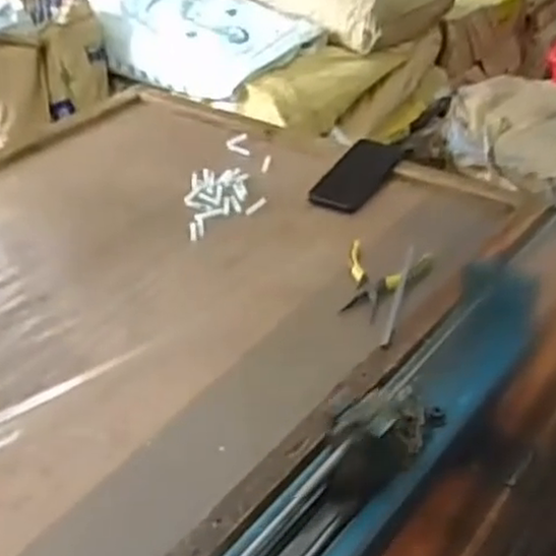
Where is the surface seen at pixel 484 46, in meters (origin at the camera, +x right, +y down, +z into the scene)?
(0.760, -0.823, 2.717)

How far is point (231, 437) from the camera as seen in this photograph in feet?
2.273

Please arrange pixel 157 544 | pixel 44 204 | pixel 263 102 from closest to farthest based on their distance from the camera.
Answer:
1. pixel 157 544
2. pixel 44 204
3. pixel 263 102

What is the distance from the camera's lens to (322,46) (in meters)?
2.186

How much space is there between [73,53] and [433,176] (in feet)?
4.804

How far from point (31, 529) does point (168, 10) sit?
184.3cm

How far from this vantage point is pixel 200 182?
1.113 metres

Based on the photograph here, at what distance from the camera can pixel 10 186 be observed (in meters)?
1.096

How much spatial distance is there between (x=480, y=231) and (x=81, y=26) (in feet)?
5.332

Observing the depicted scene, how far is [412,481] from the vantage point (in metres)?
0.530

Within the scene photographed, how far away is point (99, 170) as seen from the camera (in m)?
1.148

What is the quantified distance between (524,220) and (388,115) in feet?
4.355

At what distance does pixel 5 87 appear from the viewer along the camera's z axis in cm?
195.3

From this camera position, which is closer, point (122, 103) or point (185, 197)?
point (185, 197)

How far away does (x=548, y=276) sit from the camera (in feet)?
2.892

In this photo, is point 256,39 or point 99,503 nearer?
point 99,503

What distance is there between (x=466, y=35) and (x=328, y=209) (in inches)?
71.85

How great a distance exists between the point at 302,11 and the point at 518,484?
1.983 metres

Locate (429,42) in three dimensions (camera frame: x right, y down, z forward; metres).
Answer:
(0.477, -0.712, 2.324)

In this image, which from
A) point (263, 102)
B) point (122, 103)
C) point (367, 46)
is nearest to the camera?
point (122, 103)

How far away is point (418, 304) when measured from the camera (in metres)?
0.876

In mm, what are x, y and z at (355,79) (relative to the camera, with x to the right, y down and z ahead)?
(222, -537, 2085)

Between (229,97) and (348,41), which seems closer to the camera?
(229,97)
